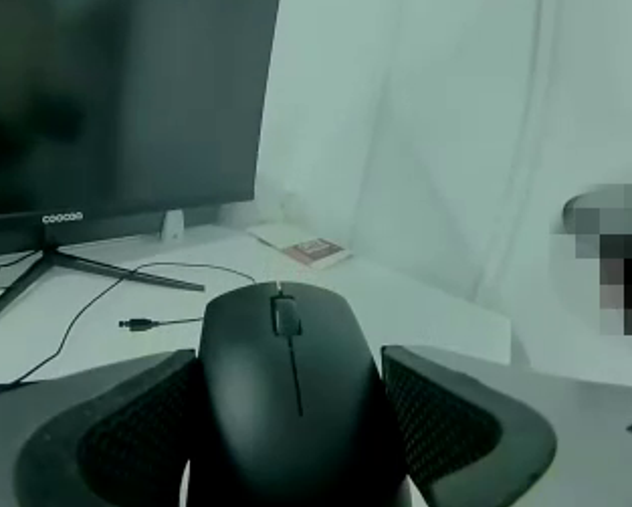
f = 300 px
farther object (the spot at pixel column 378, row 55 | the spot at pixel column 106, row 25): the spot at pixel column 378, row 55
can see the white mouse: NO
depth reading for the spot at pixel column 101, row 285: 34.0 centimetres
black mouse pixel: column 295, row 449
